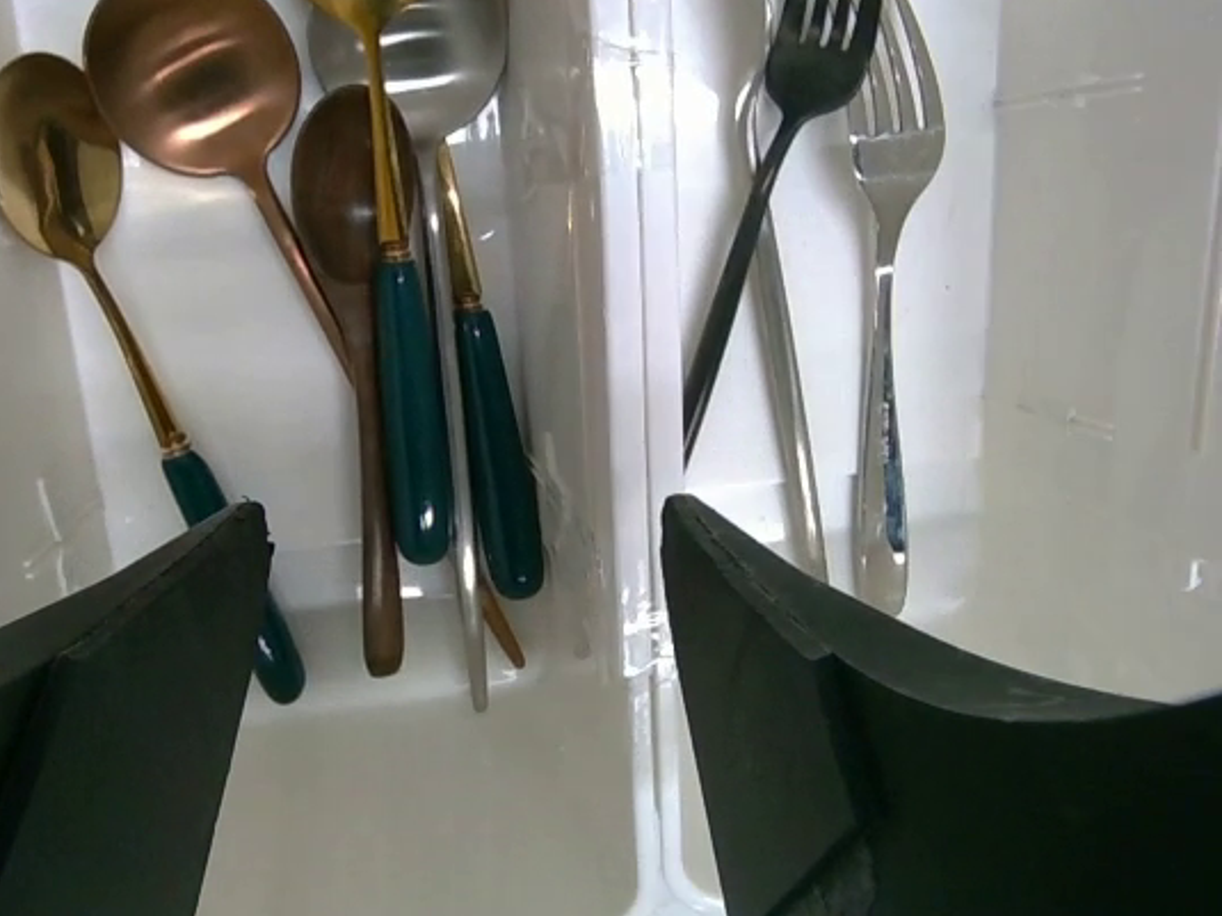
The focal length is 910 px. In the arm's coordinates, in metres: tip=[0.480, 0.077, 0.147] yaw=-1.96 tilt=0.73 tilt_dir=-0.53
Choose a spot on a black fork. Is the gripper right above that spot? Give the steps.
Black fork: pixel (823, 42)
Going straight down, the gripper lands at: (435, 422)
Gap right in the image ≈ 0.103 m
Gap up in the image ≈ 0.097 m
Image right, in the arm's axes = (cos(yaw), sin(yaw)) = (cos(-1.96), sin(-1.96)) = (-0.379, -0.925)
Image up, in the arm's axes = (-sin(yaw), cos(yaw)) = (0.925, -0.379)
Move = gap right × image right + gap up × image up = 0.103 × (-0.379, -0.925) + 0.097 × (0.925, -0.379) = (0.051, -0.132) m
New position = tip + move = (0.480, 0.077) + (0.051, -0.132) = (0.531, -0.055) m
Length of the move = √(0.051² + (-0.132)²) = 0.142 m
Lined up (within 0.02 m)? 0.142 ≥ 0.02, so no
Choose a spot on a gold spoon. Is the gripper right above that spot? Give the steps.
Gold spoon: pixel (46, 145)
Going straight down, the gripper lands at: (435, 422)
Gap right in the image ≈ -0.089 m
Gap up in the image ≈ 0.069 m
Image right, in the arm's axes = (cos(yaw), sin(yaw)) = (cos(-1.96), sin(-1.96)) = (-0.379, -0.925)
Image up, in the arm's axes = (-sin(yaw), cos(yaw)) = (0.925, -0.379)
Move = gap right × image right + gap up × image up = -0.089 × (-0.379, -0.925) + 0.069 × (0.925, -0.379) = (0.098, 0.056) m
New position = tip + move = (0.480, 0.077) + (0.098, 0.056) = (0.578, 0.133) m
Length of the move = √(0.098² + 0.056²) = 0.113 m
Lined up (within 0.02 m)? 0.113 ≥ 0.02, so no
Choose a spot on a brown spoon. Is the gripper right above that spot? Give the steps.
Brown spoon: pixel (188, 51)
Going straight down, the gripper lands at: (435, 422)
Gap right in the image ≈ -0.056 m
Gap up in the image ≈ 0.091 m
Image right, in the arm's axes = (cos(yaw), sin(yaw)) = (cos(-1.96), sin(-1.96)) = (-0.379, -0.925)
Image up, in the arm's axes = (-sin(yaw), cos(yaw)) = (0.925, -0.379)
Move = gap right × image right + gap up × image up = -0.056 × (-0.379, -0.925) + 0.091 × (0.925, -0.379) = (0.105, 0.017) m
New position = tip + move = (0.480, 0.077) + (0.105, 0.017) = (0.585, 0.094) m
Length of the move = √(0.105² + 0.017²) = 0.106 m
Lined up (within 0.02 m)? 0.106 ≥ 0.02, so no
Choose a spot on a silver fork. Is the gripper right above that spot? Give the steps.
Silver fork: pixel (894, 119)
Going straight down, the gripper lands at: (435, 422)
Gap right in the image ≈ 0.131 m
Gap up in the image ≈ 0.080 m
Image right, in the arm's axes = (cos(yaw), sin(yaw)) = (cos(-1.96), sin(-1.96)) = (-0.379, -0.925)
Image up, in the arm's axes = (-sin(yaw), cos(yaw)) = (0.925, -0.379)
Move = gap right × image right + gap up × image up = 0.131 × (-0.379, -0.925) + 0.080 × (0.925, -0.379) = (0.024, -0.151) m
New position = tip + move = (0.480, 0.077) + (0.024, -0.151) = (0.504, -0.074) m
Length of the move = √(0.024² + (-0.151)²) = 0.153 m
Lined up (within 0.02 m)? 0.153 ≥ 0.02, so no
